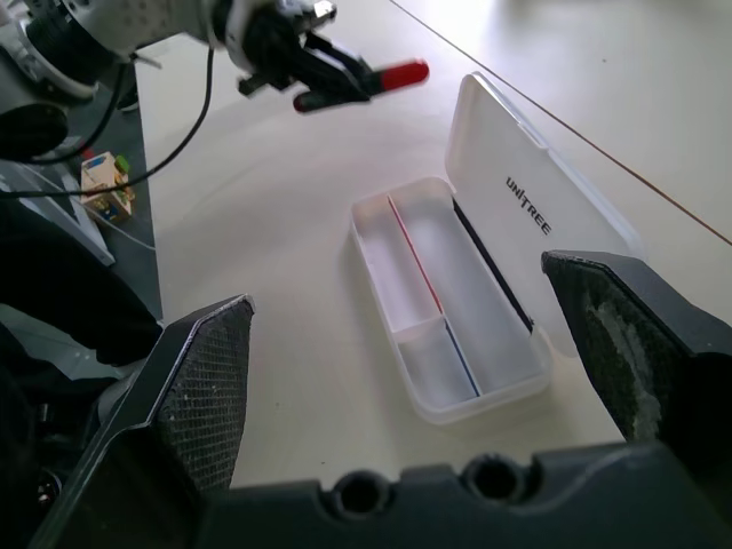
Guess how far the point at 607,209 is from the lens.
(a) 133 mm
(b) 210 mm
(b)
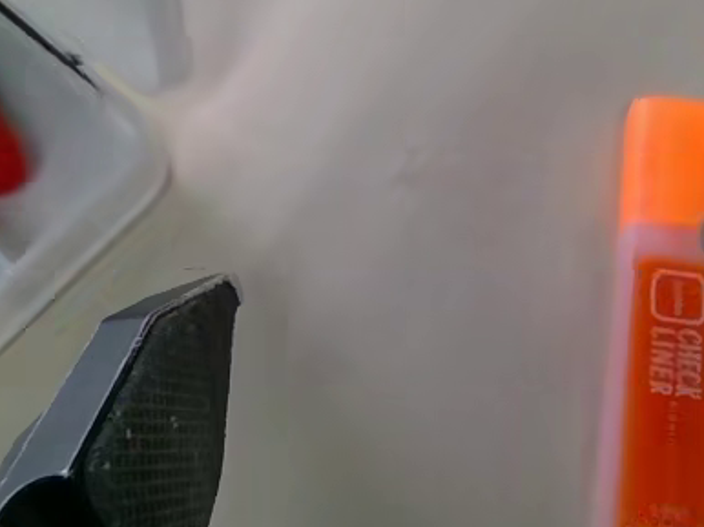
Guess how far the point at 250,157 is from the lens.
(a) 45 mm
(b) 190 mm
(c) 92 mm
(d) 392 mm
(b)
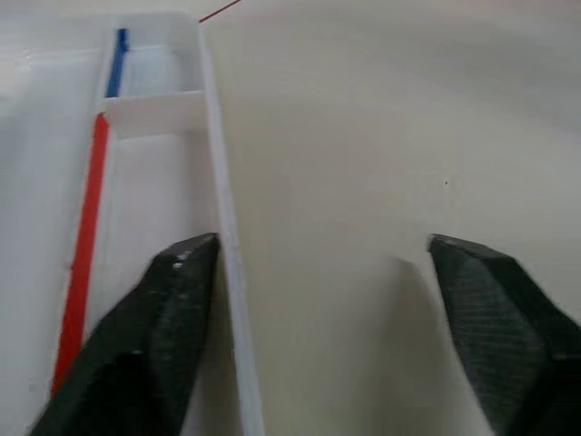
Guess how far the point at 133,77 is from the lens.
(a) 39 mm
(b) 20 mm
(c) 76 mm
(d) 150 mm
(d)
